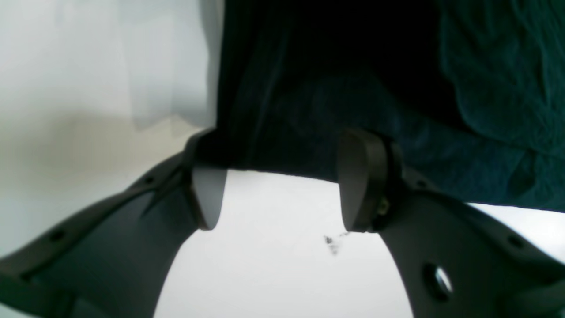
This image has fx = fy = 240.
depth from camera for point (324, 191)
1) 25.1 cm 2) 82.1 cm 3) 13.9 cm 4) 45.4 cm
3
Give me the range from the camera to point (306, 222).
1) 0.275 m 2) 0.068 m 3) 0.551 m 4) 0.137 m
4
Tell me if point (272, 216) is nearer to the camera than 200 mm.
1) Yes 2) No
1
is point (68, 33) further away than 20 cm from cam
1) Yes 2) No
2
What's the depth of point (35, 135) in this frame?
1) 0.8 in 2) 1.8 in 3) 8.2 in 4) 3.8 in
4
